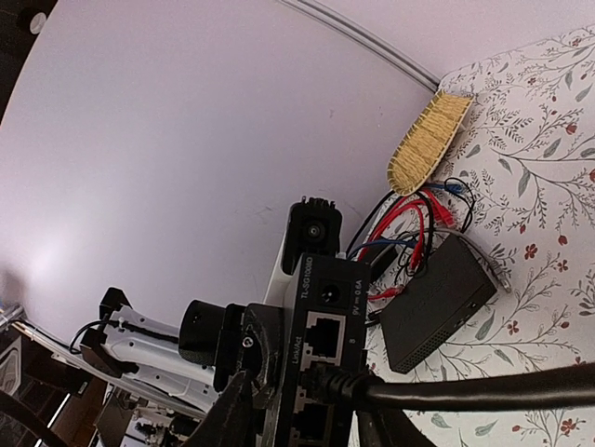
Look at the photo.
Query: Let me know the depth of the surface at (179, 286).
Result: 26.8 inches
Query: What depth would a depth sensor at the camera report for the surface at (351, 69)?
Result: 25.3 inches
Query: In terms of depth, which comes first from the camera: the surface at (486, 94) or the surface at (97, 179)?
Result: the surface at (486, 94)
